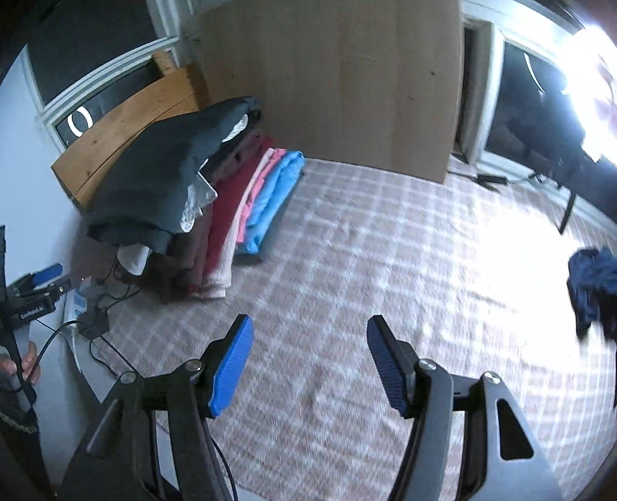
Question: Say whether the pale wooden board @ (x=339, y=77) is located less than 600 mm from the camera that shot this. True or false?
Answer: true

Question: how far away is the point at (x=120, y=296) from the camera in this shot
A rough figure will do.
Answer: Roughly 365 mm from the viewpoint.

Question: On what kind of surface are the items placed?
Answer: A surface covered with checked cloth

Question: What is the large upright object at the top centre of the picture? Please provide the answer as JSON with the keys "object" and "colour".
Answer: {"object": "flat panel that looks like cardboard", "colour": "brown"}

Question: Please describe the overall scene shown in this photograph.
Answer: A stack of folded fabric items in dark, red, pink and blue tones rests at the upper left of a surface covered with a checked cloth. A large brown panel stands at the back, a bright light shines at the upper right, and a dark blue piece of fabric lies at the far right. Two black gripper jaws with blue pads are visible in the foreground, and part of a hand appears at the left edge.

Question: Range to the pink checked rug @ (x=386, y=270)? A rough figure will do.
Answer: It's about 318 mm away.

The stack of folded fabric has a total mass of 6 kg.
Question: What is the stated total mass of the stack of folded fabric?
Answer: 6 kg

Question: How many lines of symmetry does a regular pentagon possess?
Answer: A regular pentagon possesses five lines of symmetry.

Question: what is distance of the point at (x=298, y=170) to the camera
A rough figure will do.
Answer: About 410 mm from the camera.

